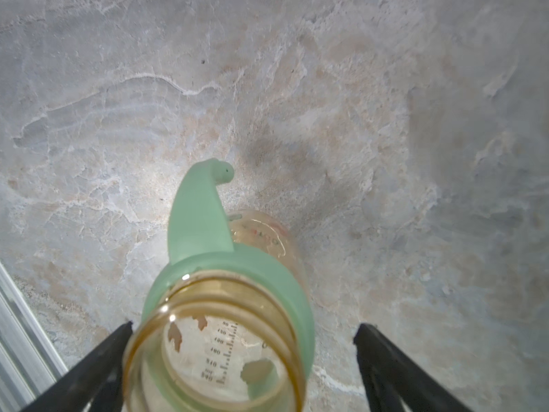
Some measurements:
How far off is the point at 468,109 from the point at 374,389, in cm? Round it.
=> 17 centimetres
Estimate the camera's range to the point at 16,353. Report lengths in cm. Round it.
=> 18 centimetres
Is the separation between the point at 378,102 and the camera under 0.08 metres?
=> no
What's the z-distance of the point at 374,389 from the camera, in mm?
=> 88 millimetres
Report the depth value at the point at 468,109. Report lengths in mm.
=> 164 millimetres
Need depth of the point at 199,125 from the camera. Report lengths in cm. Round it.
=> 16 centimetres
